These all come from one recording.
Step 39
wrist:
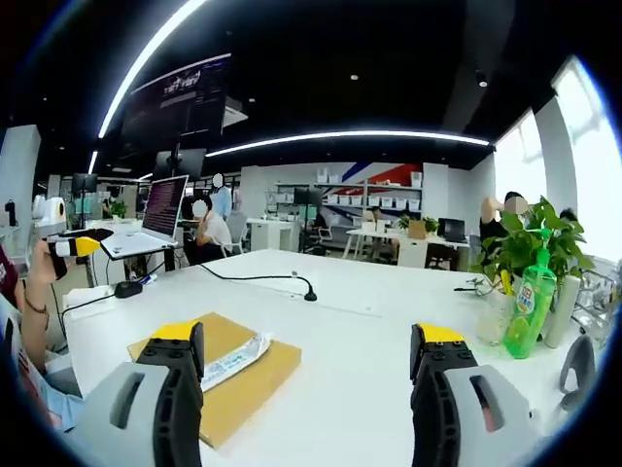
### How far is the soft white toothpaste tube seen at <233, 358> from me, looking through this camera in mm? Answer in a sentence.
Its depth is about 232 mm.

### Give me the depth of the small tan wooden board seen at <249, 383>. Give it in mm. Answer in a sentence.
I'd estimate 202 mm.

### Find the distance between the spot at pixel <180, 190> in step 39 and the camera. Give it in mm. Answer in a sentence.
The spot at pixel <180, 190> in step 39 sits about 608 mm away.

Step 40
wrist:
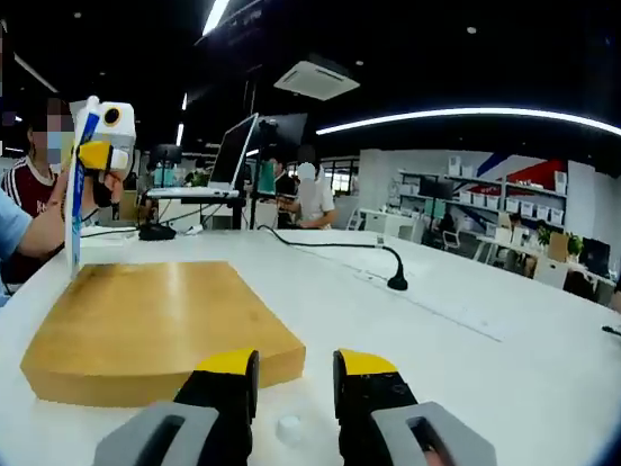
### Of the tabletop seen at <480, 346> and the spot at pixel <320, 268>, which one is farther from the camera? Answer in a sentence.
That would be the spot at pixel <320, 268>.

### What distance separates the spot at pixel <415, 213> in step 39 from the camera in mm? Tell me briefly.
Roughly 4463 mm from the viewpoint.

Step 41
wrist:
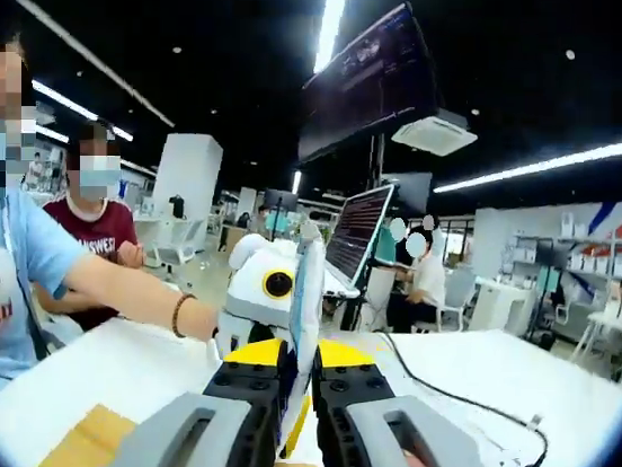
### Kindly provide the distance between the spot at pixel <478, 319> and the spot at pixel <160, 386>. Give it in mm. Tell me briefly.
Straight line: 3329 mm.

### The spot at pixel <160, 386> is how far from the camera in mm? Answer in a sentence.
I'd say 205 mm.

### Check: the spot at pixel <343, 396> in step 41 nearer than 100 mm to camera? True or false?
True.

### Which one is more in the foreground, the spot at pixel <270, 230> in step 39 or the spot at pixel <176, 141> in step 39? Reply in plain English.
The spot at pixel <176, 141> in step 39, by the look of it.

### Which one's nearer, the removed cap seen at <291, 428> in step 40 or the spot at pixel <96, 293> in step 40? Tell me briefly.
Going with the removed cap seen at <291, 428> in step 40.

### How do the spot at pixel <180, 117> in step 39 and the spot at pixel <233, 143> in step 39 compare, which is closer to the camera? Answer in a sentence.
Pretty sure it's the spot at pixel <180, 117> in step 39.

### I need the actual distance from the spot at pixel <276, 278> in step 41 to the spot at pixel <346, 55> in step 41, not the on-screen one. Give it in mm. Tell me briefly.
About 708 mm.

